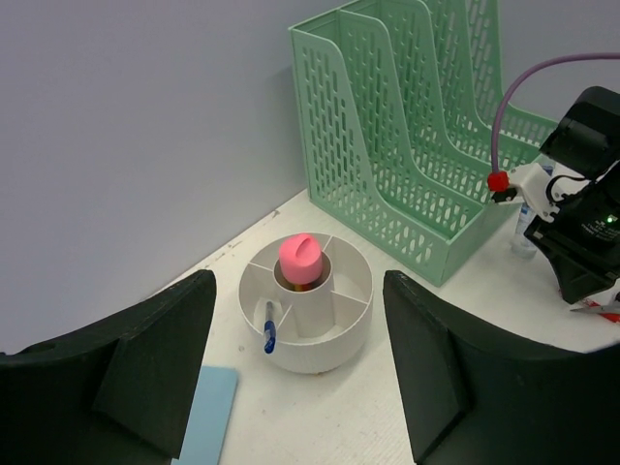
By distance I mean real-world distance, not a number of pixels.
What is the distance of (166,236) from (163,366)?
1.422 ft

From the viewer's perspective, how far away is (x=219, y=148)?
497 mm

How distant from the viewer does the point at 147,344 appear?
0.091m

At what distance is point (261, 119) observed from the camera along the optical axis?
0.522m

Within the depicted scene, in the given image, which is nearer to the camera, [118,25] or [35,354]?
[35,354]

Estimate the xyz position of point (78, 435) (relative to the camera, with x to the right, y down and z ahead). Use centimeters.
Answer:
(-4.2, 3.6, 6.7)

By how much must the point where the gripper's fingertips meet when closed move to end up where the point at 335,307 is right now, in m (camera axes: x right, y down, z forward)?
(0.031, 0.060, 0.265)

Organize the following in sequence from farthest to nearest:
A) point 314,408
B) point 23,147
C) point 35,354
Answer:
1. point 314,408
2. point 23,147
3. point 35,354

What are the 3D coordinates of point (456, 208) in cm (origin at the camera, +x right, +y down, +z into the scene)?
(19.9, -3.9, 52.1)

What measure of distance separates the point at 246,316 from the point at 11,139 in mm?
274

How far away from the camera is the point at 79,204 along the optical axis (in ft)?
1.329

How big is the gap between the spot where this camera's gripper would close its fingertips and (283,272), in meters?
0.223

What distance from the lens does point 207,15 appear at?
403 mm

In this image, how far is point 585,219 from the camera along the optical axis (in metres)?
0.380

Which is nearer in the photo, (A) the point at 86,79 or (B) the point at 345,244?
(A) the point at 86,79

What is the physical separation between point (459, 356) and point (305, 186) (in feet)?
1.948

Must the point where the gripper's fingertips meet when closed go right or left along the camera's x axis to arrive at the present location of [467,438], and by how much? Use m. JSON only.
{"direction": "right", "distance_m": 0.036}

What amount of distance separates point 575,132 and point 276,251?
1.070 feet

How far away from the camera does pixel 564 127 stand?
0.346 meters

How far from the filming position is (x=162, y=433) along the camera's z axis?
0.100 m

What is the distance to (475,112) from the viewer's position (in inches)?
23.06

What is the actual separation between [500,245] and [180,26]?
0.487m

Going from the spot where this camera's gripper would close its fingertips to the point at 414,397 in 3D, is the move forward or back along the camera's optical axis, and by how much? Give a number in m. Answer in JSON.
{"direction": "back", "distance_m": 0.043}

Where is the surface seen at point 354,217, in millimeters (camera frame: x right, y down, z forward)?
(61, -29, 561)

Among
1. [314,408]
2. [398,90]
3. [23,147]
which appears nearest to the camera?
[23,147]

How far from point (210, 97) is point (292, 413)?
0.375 meters

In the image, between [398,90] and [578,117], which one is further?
[398,90]
